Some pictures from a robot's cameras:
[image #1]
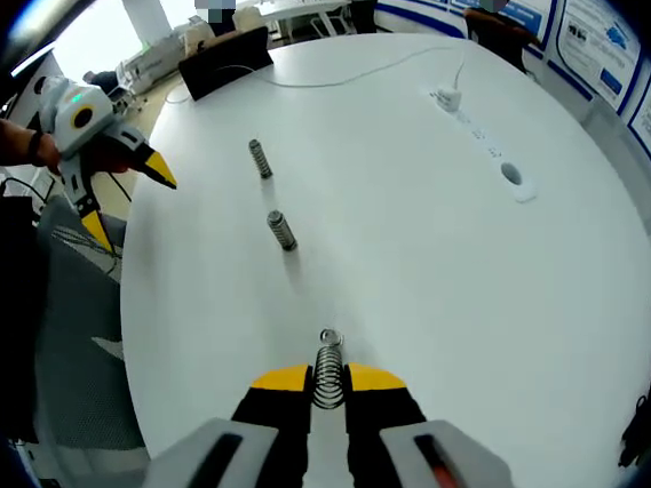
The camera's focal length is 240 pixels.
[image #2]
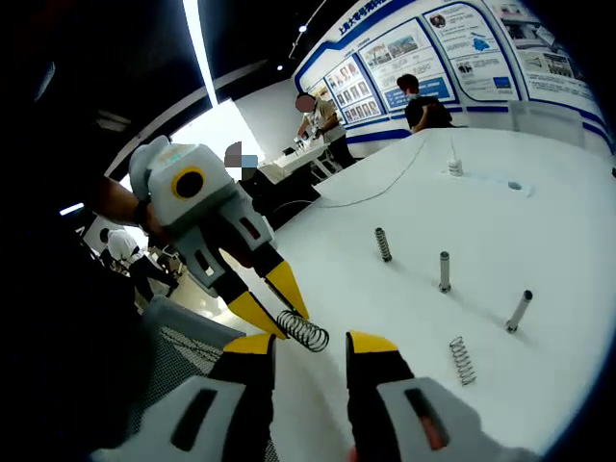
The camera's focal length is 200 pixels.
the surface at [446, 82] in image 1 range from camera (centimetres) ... 38.5
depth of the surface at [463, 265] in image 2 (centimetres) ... 21.7
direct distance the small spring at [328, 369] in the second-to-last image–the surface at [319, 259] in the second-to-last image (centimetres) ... 13.8
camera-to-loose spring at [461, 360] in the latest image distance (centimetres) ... 12.8
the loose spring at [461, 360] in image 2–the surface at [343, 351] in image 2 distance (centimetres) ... 13.6
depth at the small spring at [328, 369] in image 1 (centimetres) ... 11.1
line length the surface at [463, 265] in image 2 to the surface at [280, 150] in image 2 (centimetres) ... 463.6
